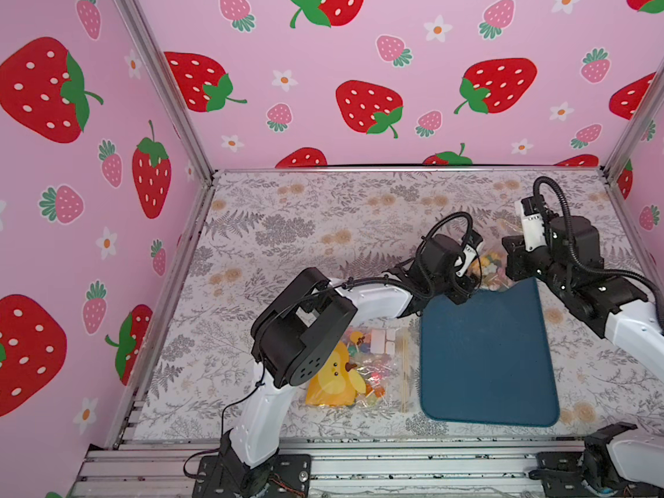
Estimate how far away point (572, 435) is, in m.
0.809
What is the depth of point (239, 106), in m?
1.115
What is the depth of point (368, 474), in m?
0.771
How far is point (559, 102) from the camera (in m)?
1.116
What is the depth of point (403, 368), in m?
0.886
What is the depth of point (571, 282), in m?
0.627
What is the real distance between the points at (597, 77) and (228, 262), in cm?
102.0
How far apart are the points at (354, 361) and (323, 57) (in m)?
0.695
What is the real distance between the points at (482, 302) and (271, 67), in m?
0.751
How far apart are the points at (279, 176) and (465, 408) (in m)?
0.790
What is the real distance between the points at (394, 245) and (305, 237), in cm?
23.1
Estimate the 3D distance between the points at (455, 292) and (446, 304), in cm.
3.2
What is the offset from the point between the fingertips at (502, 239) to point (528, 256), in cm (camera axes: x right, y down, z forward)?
1.5, 2.3, -10.7
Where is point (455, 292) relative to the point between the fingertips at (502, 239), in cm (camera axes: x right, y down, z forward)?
-9.0, 11.0, 2.8
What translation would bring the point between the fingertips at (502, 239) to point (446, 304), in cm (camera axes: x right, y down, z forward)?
-10.5, 13.6, 3.9
